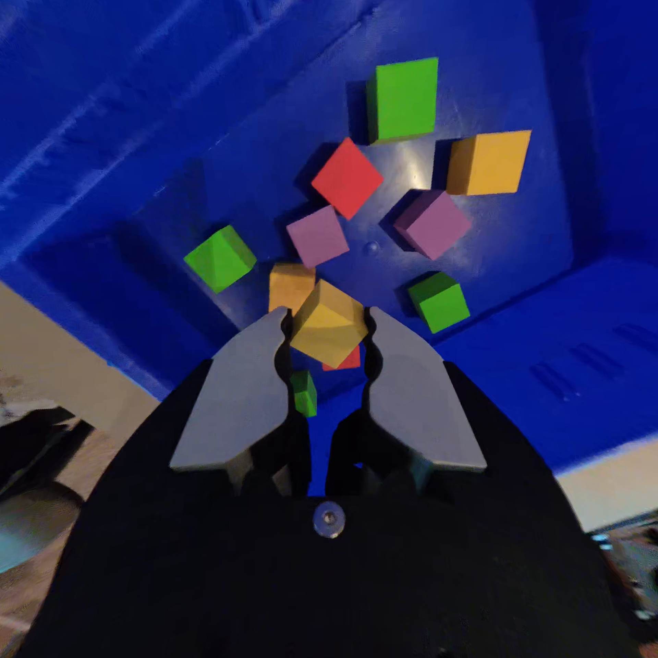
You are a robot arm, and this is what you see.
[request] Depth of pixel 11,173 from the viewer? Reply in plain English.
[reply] The estimated depth of pixel 11,173 from the camera is 81 mm.
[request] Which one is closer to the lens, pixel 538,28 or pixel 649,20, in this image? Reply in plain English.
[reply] Between pixel 538,28 and pixel 649,20, the one more in the foreground is pixel 649,20.
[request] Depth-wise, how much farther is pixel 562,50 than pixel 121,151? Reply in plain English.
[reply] The range offset of pixel 562,50 beyond pixel 121,151 is 31 mm.
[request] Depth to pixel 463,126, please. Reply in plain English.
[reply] The distance from the camera to pixel 463,126 is 145 mm.
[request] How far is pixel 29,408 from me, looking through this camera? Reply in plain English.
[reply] The camera is separated from pixel 29,408 by 392 mm.
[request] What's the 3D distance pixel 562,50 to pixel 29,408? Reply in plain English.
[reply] The vector from pixel 562,50 to pixel 29,408 has a length of 644 mm.
